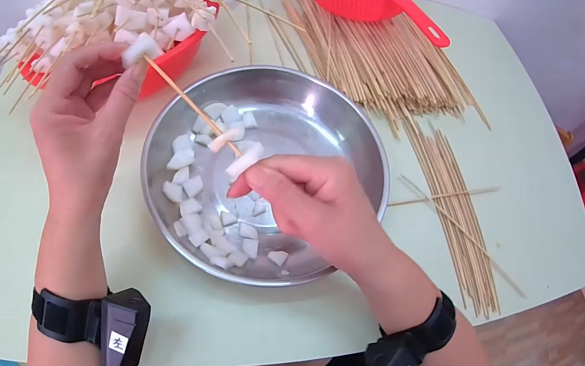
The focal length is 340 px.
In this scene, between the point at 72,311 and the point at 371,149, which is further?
the point at 371,149

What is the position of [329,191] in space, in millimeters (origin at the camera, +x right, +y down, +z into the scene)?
(25, 6, 229)

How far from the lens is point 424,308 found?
0.247 metres

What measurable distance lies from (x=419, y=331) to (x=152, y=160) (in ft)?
0.963

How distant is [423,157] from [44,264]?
0.423m

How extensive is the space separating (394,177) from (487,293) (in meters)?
0.184

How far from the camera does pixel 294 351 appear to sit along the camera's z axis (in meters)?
0.298

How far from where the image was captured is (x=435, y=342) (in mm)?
250

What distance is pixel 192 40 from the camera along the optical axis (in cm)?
32.9

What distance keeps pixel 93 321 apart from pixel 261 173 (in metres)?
0.164

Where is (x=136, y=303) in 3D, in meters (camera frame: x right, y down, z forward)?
(-0.108, 0.084, 0.210)

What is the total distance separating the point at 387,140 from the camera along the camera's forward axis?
41.9 centimetres

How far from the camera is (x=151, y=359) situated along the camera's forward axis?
0.266m

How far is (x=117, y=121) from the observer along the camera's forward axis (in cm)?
19.9

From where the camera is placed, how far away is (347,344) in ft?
1.030

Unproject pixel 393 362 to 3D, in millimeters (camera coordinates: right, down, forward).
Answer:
(81, 131, 223)

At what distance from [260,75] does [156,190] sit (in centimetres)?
17.6

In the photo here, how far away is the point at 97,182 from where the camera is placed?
0.201 m

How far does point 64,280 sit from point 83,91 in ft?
0.459
